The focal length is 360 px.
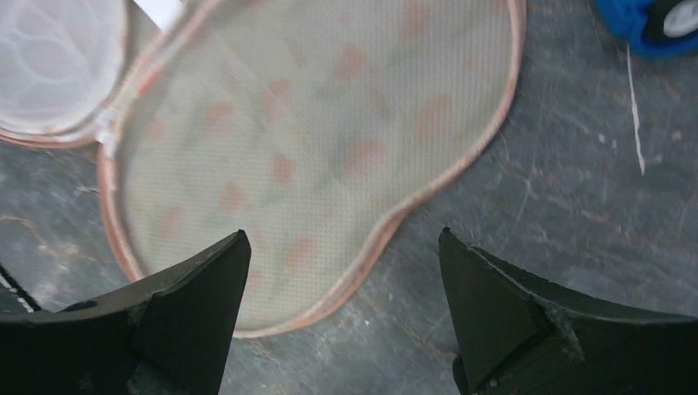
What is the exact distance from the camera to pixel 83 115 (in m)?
0.242

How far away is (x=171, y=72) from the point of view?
234 mm

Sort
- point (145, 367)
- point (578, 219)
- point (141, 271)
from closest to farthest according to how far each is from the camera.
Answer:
point (145, 367) < point (578, 219) < point (141, 271)

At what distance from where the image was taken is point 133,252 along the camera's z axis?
10.51 inches

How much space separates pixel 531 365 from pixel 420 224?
145 millimetres

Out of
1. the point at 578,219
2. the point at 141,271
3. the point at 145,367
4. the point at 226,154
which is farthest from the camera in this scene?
the point at 141,271

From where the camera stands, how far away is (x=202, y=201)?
0.821ft

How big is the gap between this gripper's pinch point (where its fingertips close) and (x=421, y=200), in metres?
0.084

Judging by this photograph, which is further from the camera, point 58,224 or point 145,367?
point 58,224

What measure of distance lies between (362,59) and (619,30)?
0.415 feet

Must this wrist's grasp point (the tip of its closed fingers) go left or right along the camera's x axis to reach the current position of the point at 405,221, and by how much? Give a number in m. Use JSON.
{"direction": "right", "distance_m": 0.038}

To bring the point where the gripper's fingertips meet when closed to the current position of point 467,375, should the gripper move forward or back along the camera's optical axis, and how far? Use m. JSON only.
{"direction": "back", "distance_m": 0.032}

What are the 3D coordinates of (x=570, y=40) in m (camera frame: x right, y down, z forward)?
(0.122, -0.086, 0.192)

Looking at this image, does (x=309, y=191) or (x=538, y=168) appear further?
(x=309, y=191)

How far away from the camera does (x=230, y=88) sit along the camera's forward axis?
236mm

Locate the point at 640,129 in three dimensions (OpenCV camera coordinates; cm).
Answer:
(15.8, -3.7, 18.9)

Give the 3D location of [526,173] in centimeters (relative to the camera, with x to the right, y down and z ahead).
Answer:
(10.3, -1.5, 20.4)

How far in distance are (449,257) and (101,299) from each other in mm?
110

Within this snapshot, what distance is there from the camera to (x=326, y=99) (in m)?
0.224

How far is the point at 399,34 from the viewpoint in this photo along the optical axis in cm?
21.0

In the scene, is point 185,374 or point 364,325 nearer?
point 185,374

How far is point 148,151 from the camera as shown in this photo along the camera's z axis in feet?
0.836

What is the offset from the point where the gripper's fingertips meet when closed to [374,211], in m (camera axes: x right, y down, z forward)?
(0.019, -0.008, 0.075)

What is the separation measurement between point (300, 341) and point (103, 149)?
193 millimetres

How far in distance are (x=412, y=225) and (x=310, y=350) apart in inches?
4.41

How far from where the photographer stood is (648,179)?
0.191 metres

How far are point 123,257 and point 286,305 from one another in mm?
134
